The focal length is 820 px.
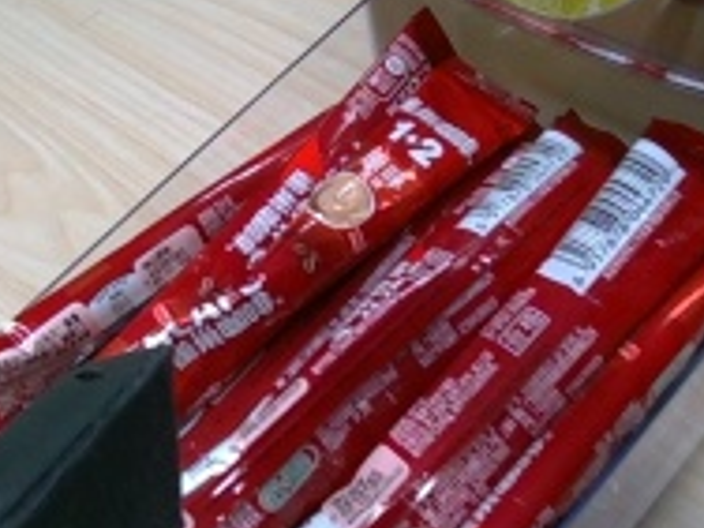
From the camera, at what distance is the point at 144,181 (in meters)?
0.304

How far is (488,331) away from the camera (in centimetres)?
15.2

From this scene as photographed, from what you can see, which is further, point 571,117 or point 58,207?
point 58,207

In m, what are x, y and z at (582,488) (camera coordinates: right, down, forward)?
(0.039, 0.038, 0.131)

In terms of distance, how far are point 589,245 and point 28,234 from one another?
8.42 inches

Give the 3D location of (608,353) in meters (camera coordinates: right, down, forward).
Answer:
(0.047, 0.017, 0.146)

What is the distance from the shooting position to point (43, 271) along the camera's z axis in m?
0.283

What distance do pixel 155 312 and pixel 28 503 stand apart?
112 millimetres

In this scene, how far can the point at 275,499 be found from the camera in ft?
0.462

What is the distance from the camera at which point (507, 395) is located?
143mm

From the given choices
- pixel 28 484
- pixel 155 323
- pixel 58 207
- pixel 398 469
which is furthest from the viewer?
pixel 58 207

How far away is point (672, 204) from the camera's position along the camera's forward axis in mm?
152

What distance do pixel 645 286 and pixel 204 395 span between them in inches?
3.52

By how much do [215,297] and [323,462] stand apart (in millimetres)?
42

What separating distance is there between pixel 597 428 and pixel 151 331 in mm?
87

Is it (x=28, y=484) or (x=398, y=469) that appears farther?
(x=398, y=469)

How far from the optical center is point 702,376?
5.89 inches

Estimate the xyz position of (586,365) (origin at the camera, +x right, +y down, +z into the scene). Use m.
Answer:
(0.043, 0.019, 0.145)

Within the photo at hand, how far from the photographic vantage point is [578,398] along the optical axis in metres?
0.139

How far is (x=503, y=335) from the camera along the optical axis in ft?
0.489

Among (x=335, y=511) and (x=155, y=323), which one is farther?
(x=155, y=323)

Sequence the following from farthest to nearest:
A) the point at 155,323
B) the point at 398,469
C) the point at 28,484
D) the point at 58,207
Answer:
the point at 58,207 → the point at 155,323 → the point at 398,469 → the point at 28,484

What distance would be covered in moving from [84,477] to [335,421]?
0.077 metres
